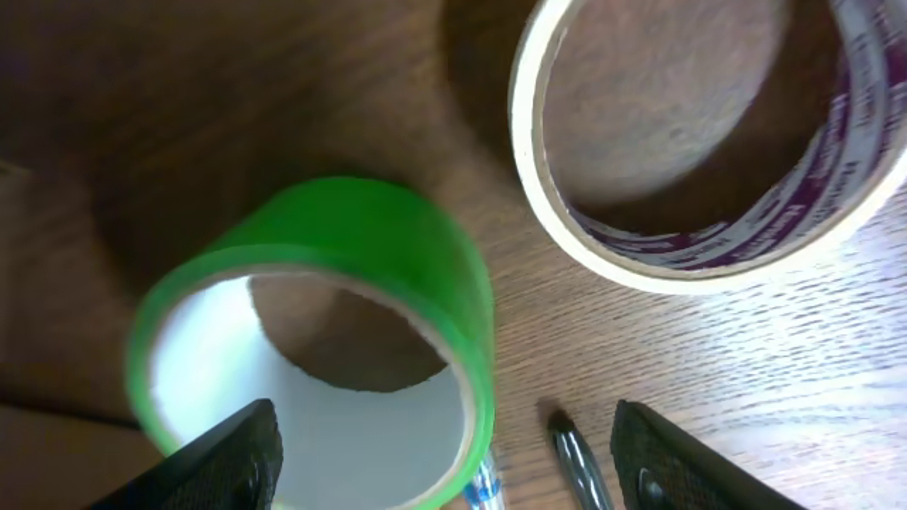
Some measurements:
Vertically, in the gripper's view, how far is the tape roll seen at (386, 451) from the jaws' center line, in cm?
=> down 4.4
Should the TCP slide left or right to align with the tape roll seen at (386, 451)?
=> left
What is the remaining forward travel for the fingers to reach the tape roll seen at (386, 451), in cm?
=> 3.3
